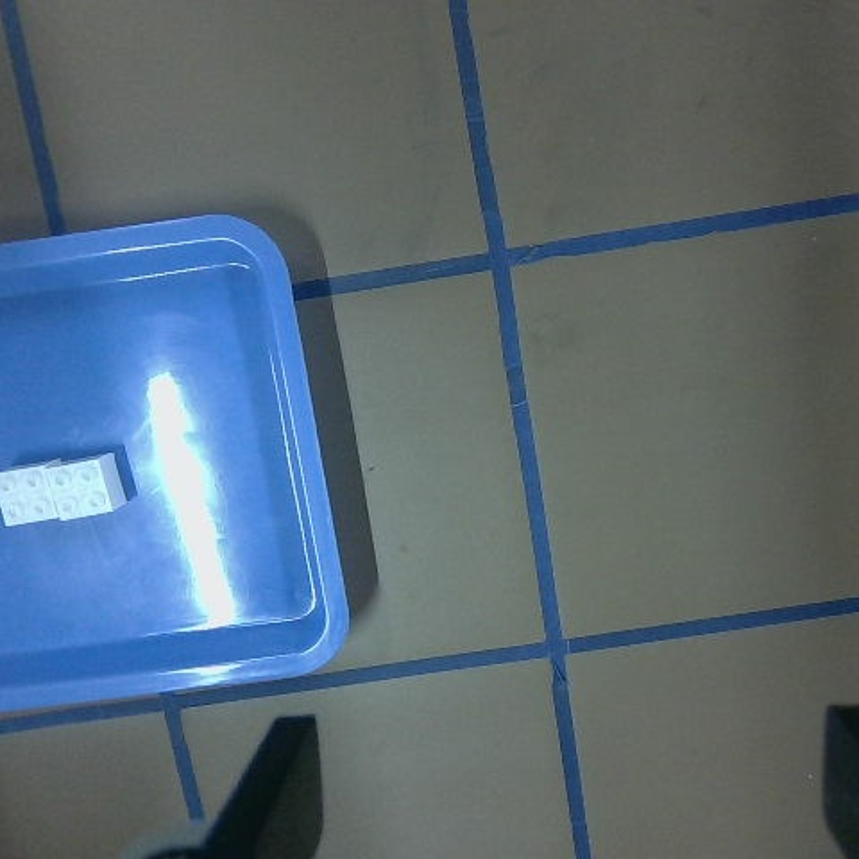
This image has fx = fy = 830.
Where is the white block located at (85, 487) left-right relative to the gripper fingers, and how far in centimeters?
25.4 left

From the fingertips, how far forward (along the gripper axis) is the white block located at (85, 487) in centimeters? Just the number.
31.7

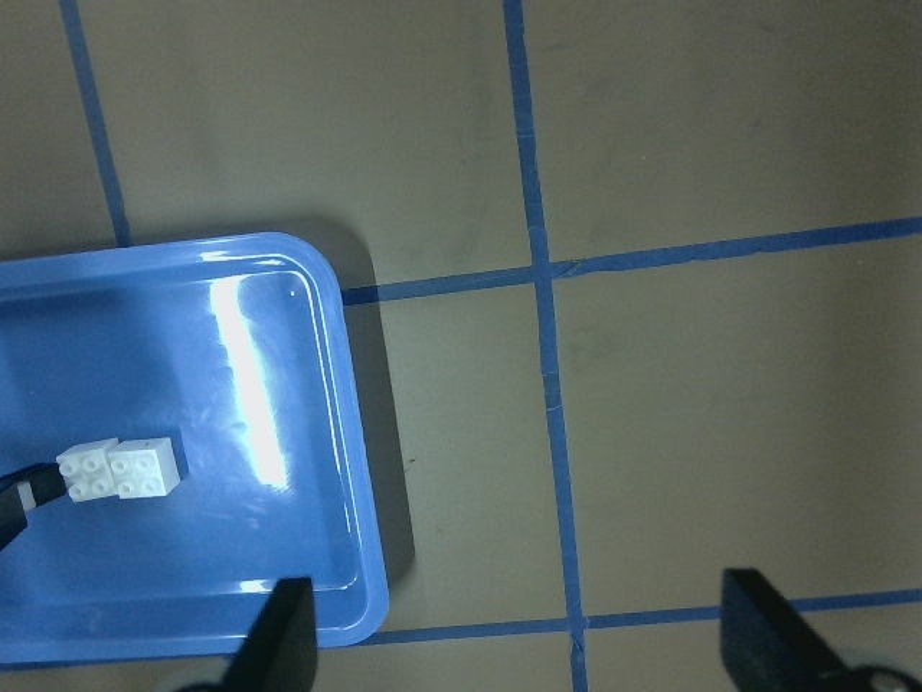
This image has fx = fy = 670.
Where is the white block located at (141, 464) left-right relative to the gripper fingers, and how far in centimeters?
21.3 left

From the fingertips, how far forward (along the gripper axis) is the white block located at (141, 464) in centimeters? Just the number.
25.2

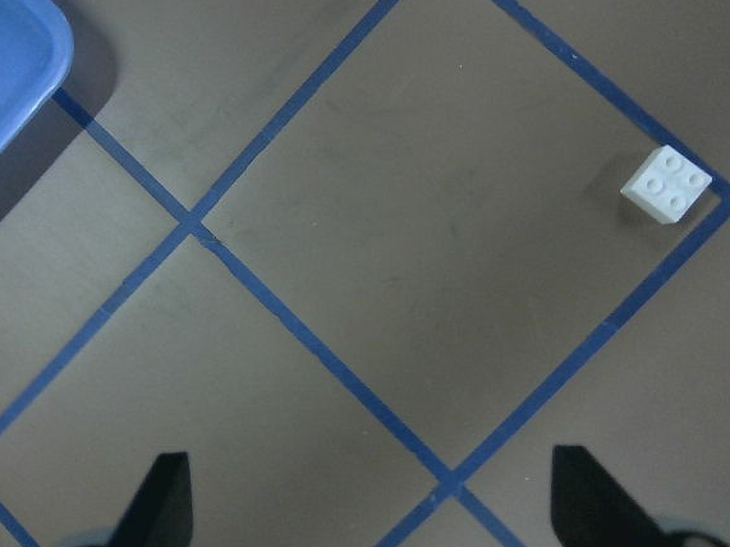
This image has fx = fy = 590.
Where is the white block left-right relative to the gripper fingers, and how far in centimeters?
18.1 right

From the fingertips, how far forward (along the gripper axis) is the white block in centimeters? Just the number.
18.5

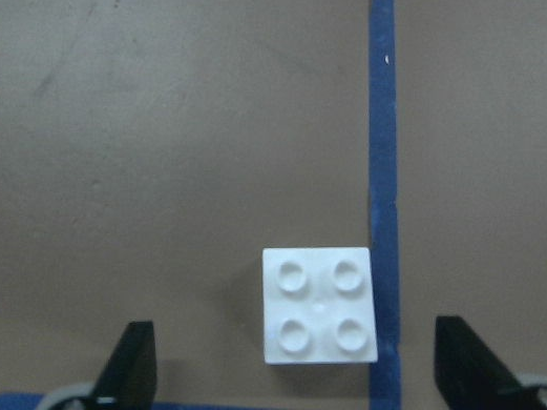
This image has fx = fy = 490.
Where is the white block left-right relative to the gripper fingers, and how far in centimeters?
0.6 right

